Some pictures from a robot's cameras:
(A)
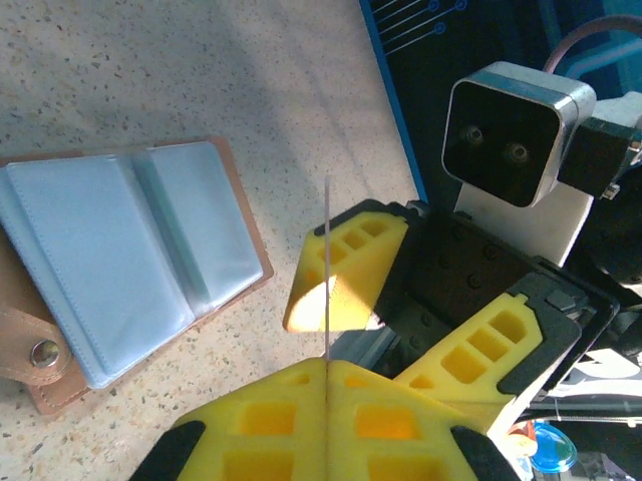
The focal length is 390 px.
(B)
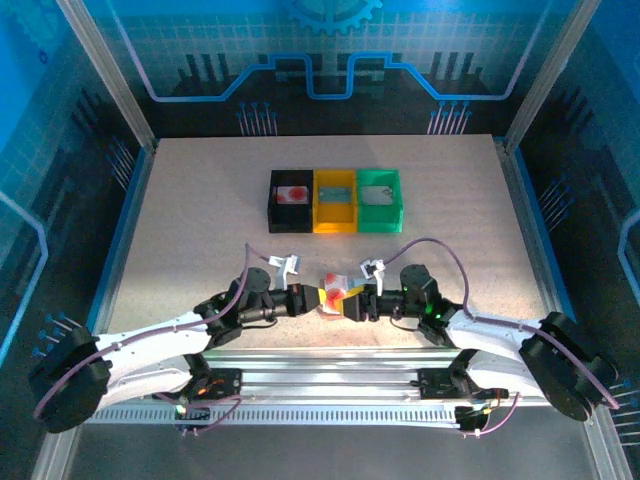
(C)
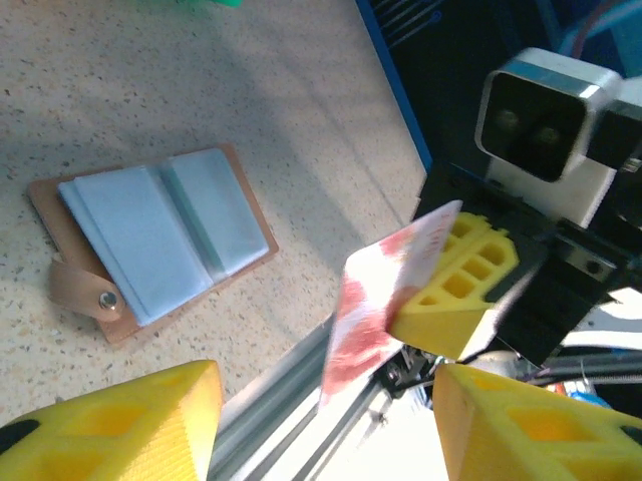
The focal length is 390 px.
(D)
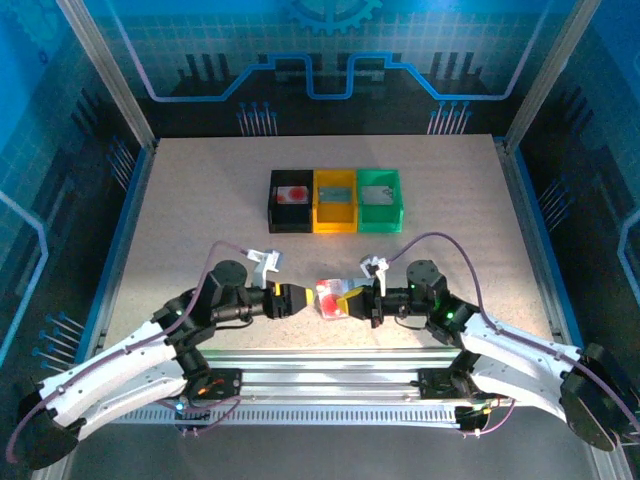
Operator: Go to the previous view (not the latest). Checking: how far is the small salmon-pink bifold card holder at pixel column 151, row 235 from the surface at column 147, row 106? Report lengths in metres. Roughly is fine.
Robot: 0.11 m
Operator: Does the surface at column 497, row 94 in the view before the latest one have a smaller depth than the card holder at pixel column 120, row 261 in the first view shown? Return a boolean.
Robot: true
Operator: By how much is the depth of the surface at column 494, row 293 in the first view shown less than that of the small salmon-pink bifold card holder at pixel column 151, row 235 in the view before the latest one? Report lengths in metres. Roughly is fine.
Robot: 0.09 m
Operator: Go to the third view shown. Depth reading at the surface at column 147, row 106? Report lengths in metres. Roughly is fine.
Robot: 0.29 m
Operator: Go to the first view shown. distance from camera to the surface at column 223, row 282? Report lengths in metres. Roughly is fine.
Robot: 0.23 m
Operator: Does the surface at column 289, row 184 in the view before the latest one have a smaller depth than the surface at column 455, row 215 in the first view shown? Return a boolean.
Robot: false
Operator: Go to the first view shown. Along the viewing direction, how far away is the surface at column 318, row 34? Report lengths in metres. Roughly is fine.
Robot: 0.45 m
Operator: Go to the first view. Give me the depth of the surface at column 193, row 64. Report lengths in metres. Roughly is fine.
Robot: 0.27 m
